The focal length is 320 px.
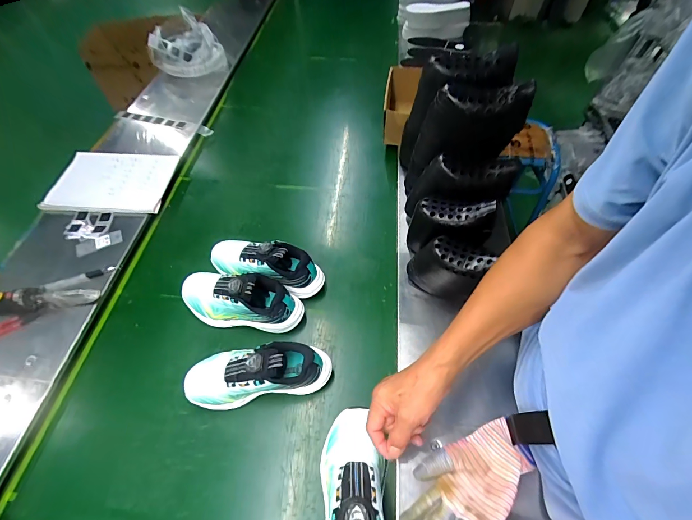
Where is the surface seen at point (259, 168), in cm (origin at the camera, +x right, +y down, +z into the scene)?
(-23.2, -24.4, 85.3)

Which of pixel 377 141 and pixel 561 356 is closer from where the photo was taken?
pixel 561 356

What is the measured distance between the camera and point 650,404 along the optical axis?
0.671ft

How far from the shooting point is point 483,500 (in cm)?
42.2

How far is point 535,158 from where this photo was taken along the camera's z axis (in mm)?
1044

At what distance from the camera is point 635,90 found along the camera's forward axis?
64.69 inches

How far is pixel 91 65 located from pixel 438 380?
2212mm

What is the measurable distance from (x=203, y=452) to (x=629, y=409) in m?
0.542

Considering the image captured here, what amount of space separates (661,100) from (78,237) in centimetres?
92.1

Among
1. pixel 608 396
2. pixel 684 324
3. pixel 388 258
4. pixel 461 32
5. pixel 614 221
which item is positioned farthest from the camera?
pixel 461 32

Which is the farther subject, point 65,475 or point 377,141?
point 377,141

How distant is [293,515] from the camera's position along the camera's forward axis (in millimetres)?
452

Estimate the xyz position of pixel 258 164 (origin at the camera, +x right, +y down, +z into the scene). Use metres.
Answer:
(-0.233, -0.254, 0.851)

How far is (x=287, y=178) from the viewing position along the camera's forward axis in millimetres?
828

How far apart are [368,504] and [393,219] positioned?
549 millimetres

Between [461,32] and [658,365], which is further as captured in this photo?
[461,32]

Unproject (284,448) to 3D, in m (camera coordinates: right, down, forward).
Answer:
(-0.097, 0.295, 0.500)

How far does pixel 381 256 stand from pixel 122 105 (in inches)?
73.70

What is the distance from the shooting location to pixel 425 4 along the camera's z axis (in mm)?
1160

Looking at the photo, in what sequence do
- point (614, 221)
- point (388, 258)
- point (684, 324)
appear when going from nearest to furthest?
1. point (684, 324)
2. point (614, 221)
3. point (388, 258)

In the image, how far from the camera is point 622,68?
5.446ft

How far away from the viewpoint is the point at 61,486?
18.55 inches

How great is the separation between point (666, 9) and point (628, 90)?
0.370 meters
